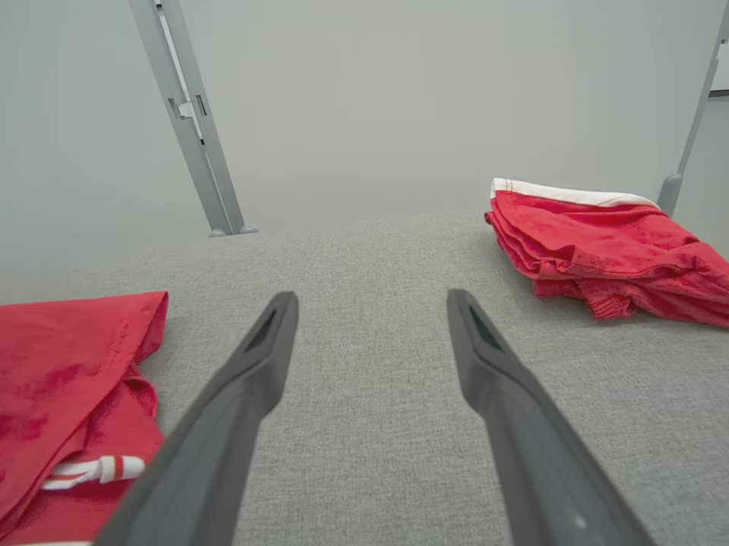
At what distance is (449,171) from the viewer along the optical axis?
2.550ft

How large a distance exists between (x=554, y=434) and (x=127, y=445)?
20.7cm

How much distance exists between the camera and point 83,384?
0.693 feet

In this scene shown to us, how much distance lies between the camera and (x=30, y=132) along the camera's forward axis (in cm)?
66.8

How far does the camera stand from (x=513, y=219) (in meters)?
0.319

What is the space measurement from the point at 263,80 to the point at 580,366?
0.666m

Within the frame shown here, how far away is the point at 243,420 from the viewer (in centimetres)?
7.0

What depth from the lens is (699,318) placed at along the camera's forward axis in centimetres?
25.0

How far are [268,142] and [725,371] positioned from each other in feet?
2.330

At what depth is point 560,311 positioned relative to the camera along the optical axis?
10.90 inches

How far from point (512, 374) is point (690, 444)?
0.188 metres

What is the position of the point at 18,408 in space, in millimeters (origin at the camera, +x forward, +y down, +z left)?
(192, 74, 188)

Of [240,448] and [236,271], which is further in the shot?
[236,271]

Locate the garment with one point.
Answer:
[9,380]

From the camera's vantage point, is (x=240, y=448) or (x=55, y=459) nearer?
(x=240, y=448)

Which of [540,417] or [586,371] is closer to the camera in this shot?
[540,417]

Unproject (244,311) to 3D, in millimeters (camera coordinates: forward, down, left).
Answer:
(305, 32, 98)

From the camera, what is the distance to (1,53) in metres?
0.597
